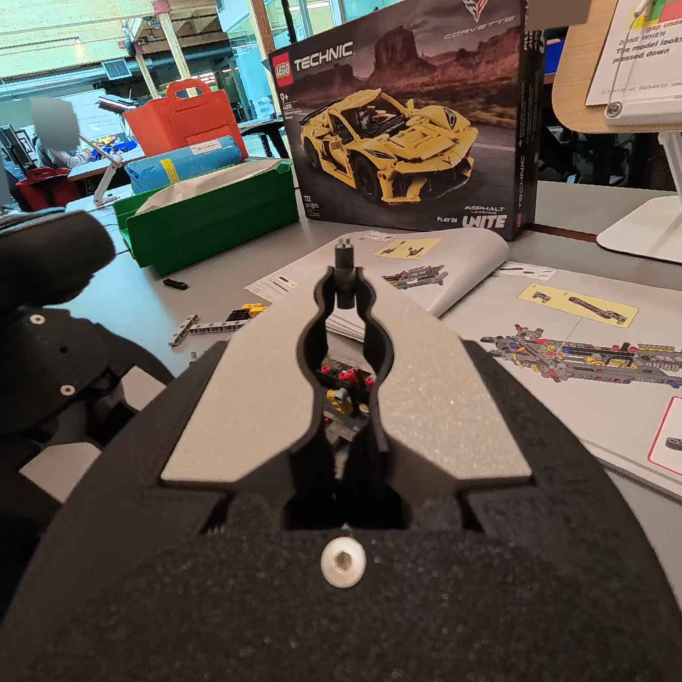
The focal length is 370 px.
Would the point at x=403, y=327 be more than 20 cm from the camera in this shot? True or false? false
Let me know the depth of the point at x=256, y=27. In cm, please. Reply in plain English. Measured from the camera, the point at x=256, y=27 is 442.0 cm away.
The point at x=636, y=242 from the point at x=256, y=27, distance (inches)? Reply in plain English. The point at x=256, y=27 lies at a distance from the point at x=636, y=242 of about 230.1 in.
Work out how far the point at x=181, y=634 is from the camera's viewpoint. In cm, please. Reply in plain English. The camera sees the point at x=181, y=634 at a depth of 4.8 cm.
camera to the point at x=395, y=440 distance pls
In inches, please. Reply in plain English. In this image, the depth of the point at x=395, y=440 is roughly 2.8 in.
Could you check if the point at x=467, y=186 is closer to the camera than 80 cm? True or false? true
